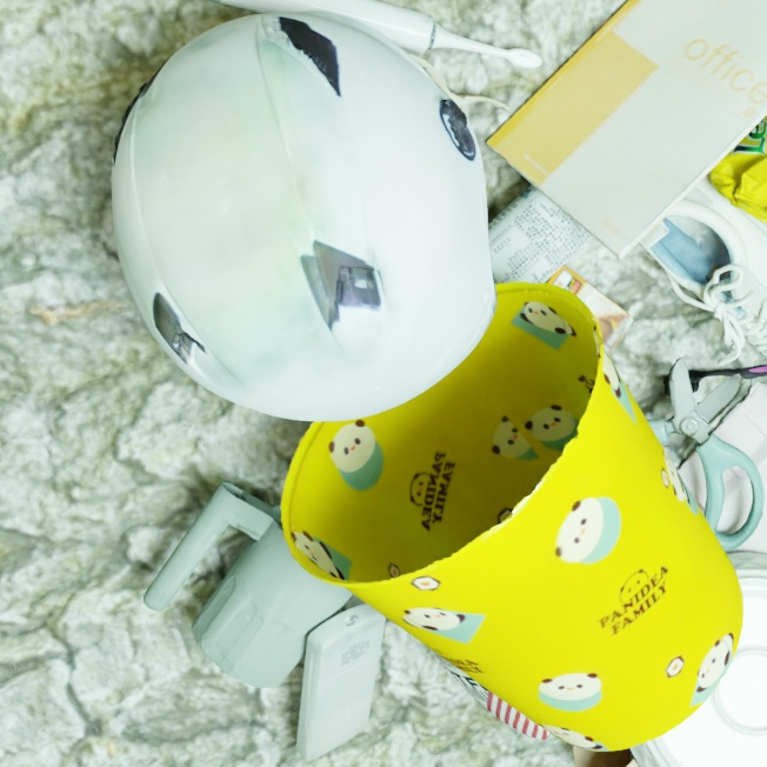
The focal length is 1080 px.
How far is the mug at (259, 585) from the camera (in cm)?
76.1
